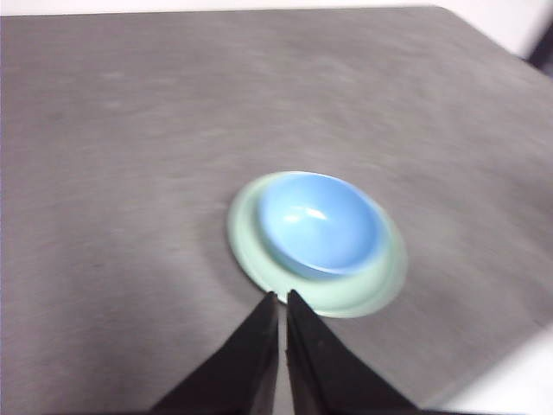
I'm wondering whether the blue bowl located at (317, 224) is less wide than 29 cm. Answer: yes
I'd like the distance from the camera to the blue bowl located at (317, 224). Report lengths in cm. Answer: 48.2 cm
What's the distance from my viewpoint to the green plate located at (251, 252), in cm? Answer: 44.4 cm
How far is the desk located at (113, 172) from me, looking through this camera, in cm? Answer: 47.9 cm
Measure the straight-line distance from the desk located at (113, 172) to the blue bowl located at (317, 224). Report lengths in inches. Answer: 10.1 in
